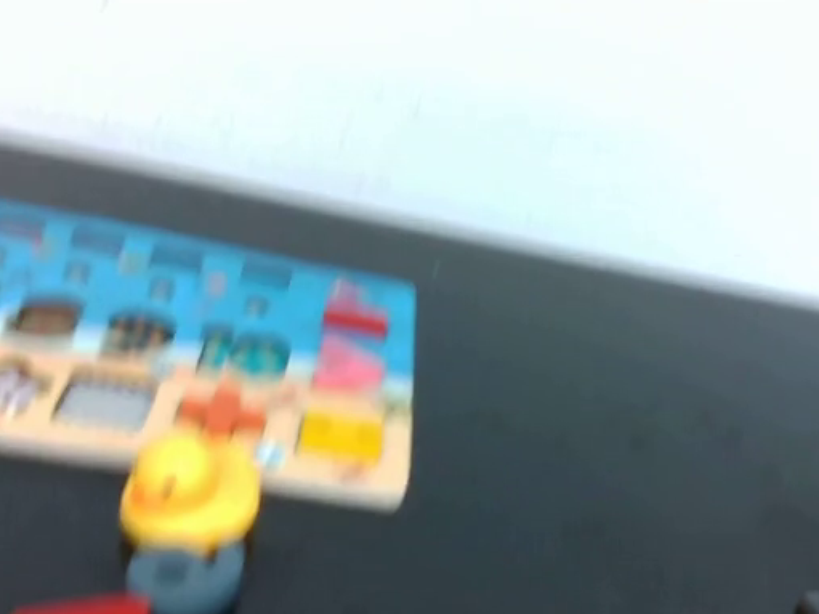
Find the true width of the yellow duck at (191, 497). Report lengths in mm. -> The estimated width of the yellow duck at (191, 497) is 45 mm.
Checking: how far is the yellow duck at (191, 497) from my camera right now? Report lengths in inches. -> The yellow duck at (191, 497) sits 13.0 in from the camera.
